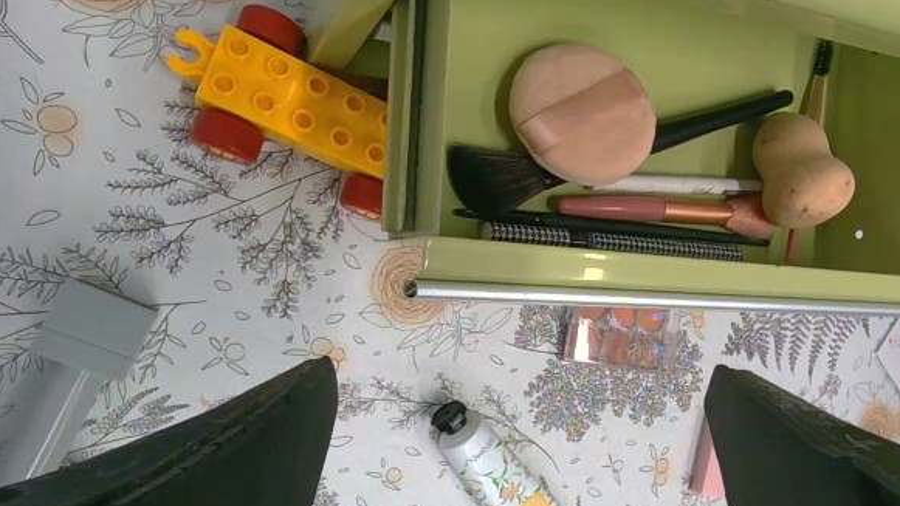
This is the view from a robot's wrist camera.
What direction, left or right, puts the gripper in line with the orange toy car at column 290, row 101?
Left

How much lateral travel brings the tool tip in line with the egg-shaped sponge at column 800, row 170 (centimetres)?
Right 11.8 cm

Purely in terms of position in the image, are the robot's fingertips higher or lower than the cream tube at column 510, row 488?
Higher

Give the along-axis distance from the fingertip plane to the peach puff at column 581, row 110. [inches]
5.3 in

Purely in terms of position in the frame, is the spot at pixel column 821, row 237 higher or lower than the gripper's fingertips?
Higher

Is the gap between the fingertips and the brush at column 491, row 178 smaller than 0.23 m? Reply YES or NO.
YES

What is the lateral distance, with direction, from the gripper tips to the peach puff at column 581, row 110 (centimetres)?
Right 2.1 cm

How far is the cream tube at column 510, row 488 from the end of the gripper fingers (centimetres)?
19.9 cm

